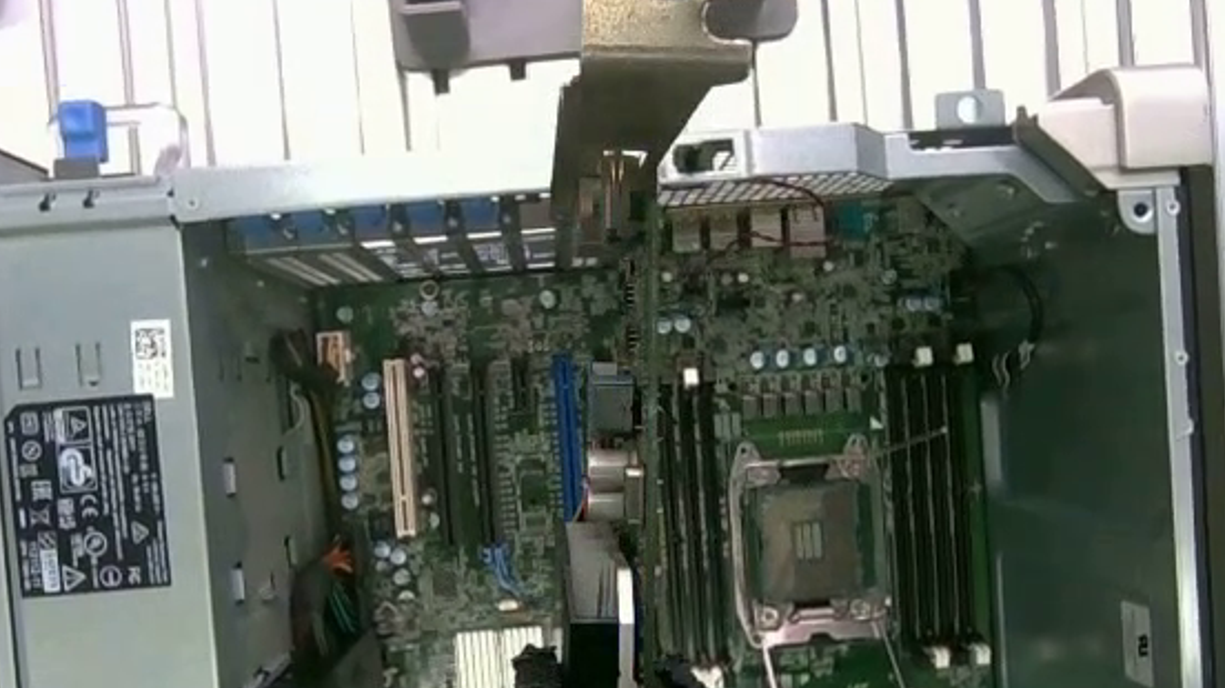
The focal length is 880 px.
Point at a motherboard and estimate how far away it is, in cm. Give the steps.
Pixel: (782, 351)
Opposite edges: (343, 517), (979, 483)
Size in pixels = √((979 − 343)² + (517 − 483)²) = 637 px
True size ≈ 31.7 cm
Distance = focal length × true size / size in pixels = 880 × 31.7 / 637 = 43.8 cm
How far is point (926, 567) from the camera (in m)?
0.436
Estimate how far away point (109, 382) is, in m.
0.286
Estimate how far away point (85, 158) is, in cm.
28.7
